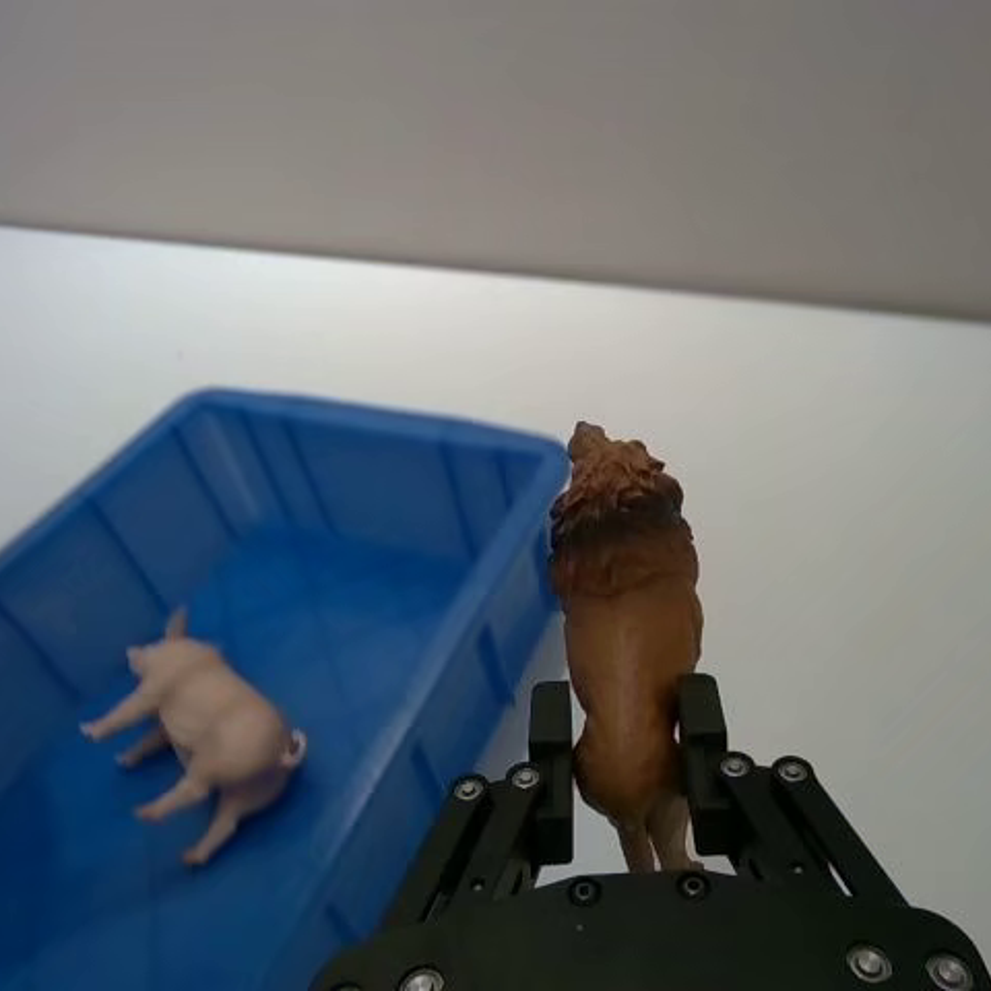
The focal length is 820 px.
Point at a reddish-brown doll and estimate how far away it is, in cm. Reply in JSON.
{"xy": [622, 599], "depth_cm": 17.1}
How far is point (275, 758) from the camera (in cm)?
26.3
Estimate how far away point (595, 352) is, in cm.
47.0
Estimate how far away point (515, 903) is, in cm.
11.0
